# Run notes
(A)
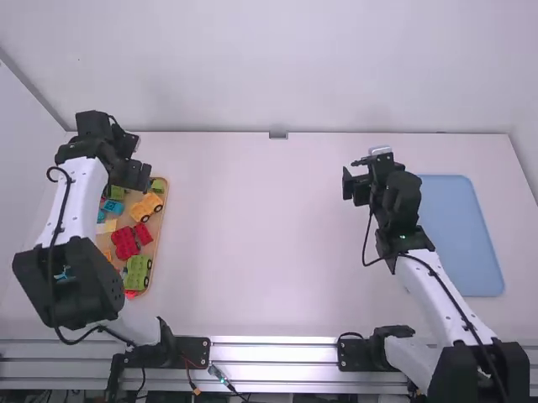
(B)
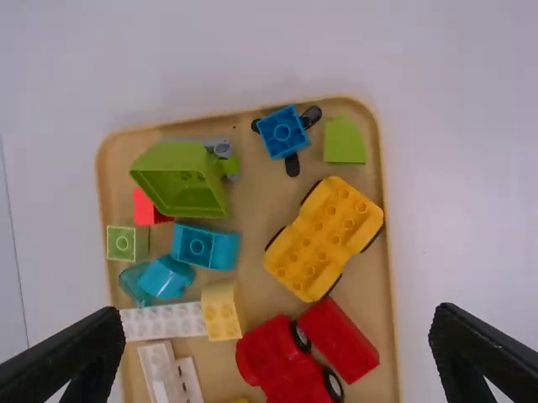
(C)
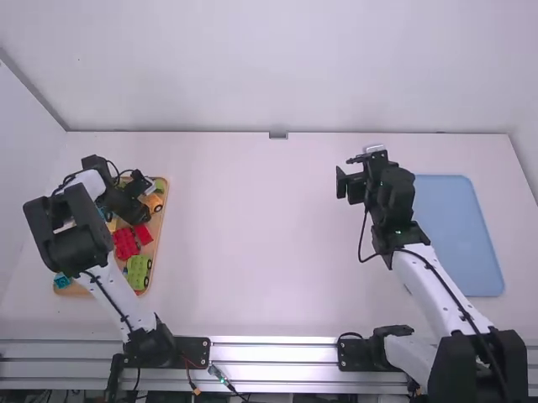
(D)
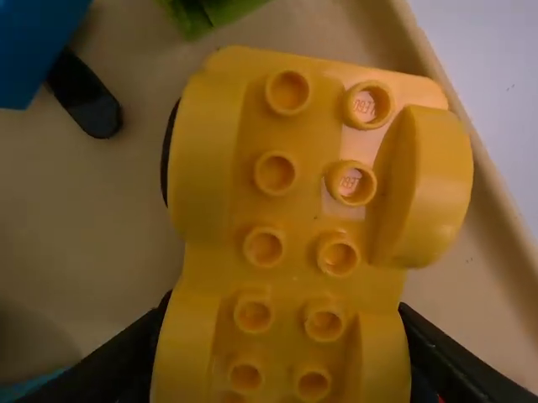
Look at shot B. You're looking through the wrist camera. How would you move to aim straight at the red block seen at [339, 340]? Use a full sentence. To face the red block seen at [339, 340] head-on, the hand should translate 0.050 m right and 0.139 m down.
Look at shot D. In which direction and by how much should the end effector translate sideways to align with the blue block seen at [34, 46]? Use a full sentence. The arm's lateral step to align the jaws with the blue block seen at [34, 46] is 0.052 m left.
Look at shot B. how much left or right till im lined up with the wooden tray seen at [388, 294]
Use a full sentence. With respect to the gripper tips, the lateral displacement of the wooden tray seen at [388, 294] is 0.092 m right.
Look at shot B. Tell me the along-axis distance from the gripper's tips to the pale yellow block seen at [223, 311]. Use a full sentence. The approach depth from the fingertips to the pale yellow block seen at [223, 311] is about 0.143 m.
